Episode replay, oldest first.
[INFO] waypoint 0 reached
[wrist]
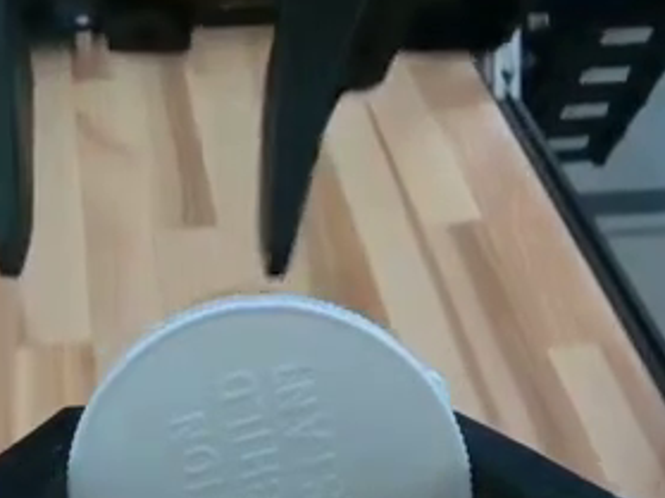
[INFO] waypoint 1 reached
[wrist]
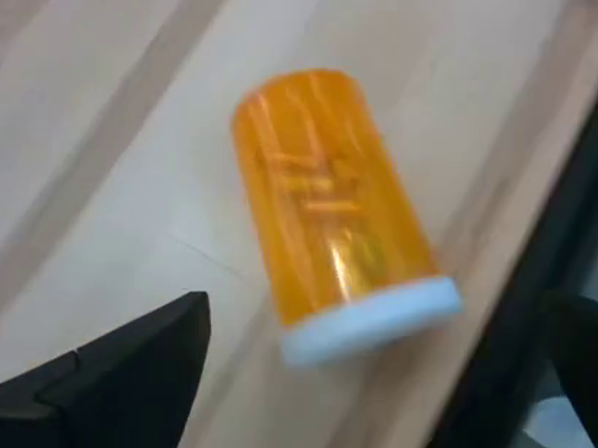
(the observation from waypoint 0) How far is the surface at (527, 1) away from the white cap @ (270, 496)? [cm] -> 16 cm
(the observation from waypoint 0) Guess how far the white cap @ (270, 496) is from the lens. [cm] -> 8 cm
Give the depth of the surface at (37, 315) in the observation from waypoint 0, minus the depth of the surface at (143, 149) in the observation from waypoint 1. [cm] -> 27 cm
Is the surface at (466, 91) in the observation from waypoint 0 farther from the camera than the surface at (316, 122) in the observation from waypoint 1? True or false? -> true
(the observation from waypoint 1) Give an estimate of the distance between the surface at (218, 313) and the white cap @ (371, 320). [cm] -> 6 cm
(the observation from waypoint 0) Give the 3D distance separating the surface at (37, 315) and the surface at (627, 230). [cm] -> 163 cm
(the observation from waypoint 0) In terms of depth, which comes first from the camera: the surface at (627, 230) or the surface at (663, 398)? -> the surface at (663, 398)
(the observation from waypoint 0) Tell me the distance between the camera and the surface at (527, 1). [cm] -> 21 cm
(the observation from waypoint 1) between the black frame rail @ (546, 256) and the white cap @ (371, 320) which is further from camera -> the black frame rail
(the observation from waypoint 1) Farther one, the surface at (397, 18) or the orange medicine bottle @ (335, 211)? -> the surface at (397, 18)
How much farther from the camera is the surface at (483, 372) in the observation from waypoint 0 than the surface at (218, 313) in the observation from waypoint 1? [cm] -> 32 cm
